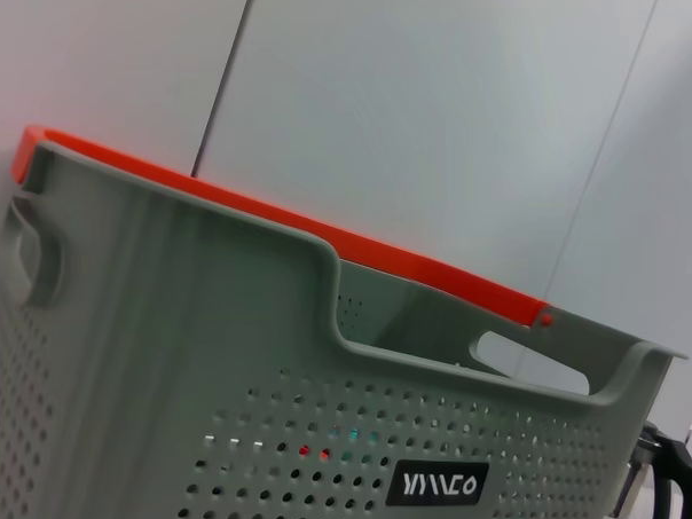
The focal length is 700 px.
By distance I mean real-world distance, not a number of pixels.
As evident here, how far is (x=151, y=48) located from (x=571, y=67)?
1.356 feet

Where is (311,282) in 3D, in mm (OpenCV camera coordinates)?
(-13, 9, 265)

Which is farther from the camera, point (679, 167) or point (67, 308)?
point (679, 167)

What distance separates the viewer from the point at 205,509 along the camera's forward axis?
27.0 cm

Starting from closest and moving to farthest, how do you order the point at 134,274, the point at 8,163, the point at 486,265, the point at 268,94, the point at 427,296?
the point at 134,274
the point at 8,163
the point at 268,94
the point at 427,296
the point at 486,265

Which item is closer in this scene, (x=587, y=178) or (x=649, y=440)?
(x=649, y=440)

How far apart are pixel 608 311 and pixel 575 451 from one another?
46.1 centimetres

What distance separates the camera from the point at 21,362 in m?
0.32

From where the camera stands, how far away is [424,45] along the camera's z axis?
582 mm

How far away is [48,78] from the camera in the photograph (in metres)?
0.43

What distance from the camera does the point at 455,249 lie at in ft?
2.14

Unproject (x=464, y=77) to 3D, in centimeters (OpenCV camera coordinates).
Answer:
(10.4, -16.0, 61.4)

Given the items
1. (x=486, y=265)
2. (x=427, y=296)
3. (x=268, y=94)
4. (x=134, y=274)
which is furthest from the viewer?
(x=486, y=265)

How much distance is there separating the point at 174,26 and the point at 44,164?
0.19 m

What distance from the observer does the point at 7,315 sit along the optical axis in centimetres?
36.9

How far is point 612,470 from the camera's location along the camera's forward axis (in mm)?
408

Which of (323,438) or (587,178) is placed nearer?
(323,438)

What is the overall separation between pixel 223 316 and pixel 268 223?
0.128 feet

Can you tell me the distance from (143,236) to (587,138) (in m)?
0.58

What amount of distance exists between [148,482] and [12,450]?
0.09 metres

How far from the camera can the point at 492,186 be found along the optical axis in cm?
66.1

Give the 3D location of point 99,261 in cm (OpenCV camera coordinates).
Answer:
(-9.2, 0.1, 26.0)

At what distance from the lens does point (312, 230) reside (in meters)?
0.55
